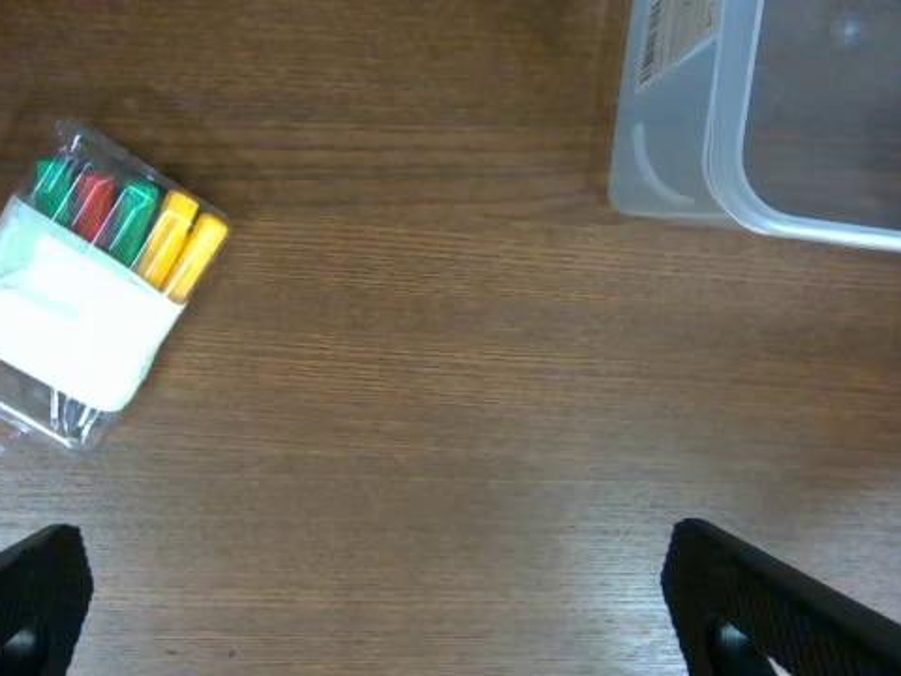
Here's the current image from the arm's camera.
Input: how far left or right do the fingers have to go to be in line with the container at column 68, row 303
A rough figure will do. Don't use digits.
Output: left: eleven centimetres
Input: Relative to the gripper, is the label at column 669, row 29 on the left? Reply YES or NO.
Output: NO
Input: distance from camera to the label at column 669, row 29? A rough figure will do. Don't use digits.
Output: twenty-one centimetres
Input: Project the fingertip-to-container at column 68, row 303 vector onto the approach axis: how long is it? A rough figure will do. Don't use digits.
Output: thirteen centimetres
